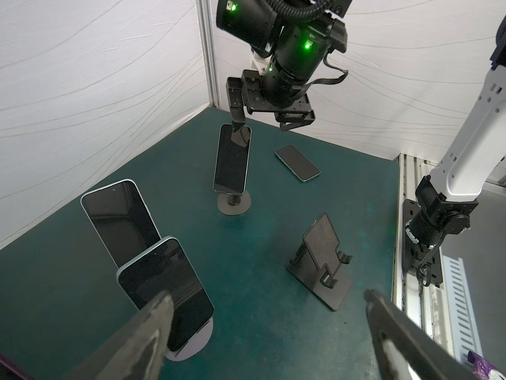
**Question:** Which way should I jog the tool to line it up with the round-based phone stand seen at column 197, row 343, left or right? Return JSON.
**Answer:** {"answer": "left"}

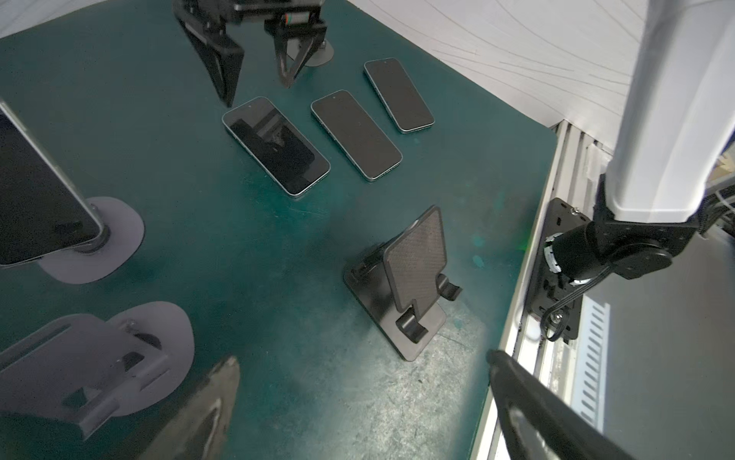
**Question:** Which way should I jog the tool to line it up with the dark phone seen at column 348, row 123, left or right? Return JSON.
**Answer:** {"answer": "left"}

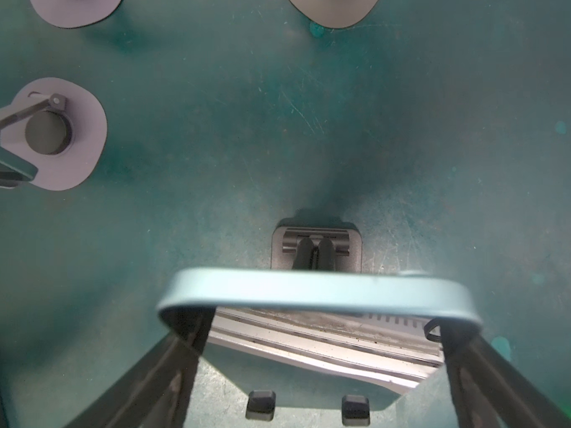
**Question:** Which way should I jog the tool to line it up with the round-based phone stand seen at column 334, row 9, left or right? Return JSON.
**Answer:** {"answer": "right"}

